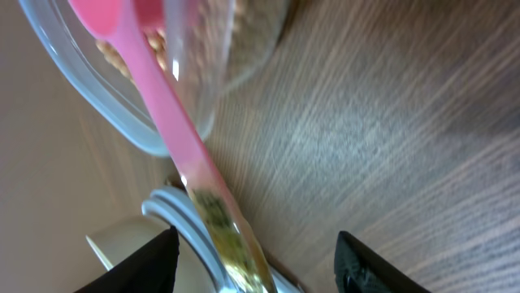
Aligning the fingers with the pink spoon at <114, 19>, as seen in the wrist camera, takes a vertical move of 7.3 centimetres up.
The lateral shift required before the jaws line up with the pink spoon at <114, 19> is 3.9 centimetres left.
In the pointing direction, the distance still to close between the jaws and the pink spoon at <114, 19> is 0.7 centimetres.
